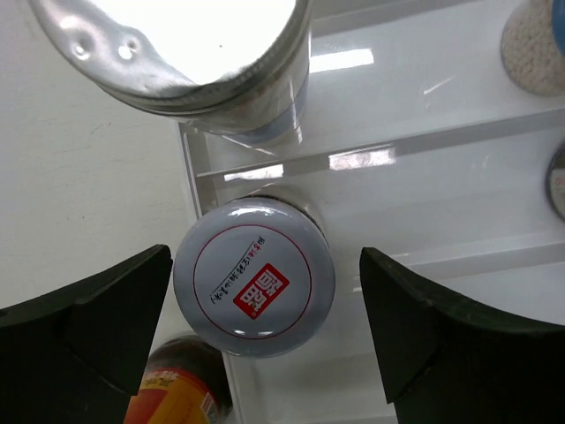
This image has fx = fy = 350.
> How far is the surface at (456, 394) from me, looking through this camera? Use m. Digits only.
0.069
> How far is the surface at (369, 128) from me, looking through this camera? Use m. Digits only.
0.212
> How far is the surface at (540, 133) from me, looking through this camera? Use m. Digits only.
0.202
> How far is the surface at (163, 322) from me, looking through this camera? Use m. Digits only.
0.245
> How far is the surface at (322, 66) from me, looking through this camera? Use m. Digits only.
0.210
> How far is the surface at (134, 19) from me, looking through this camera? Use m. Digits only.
0.064
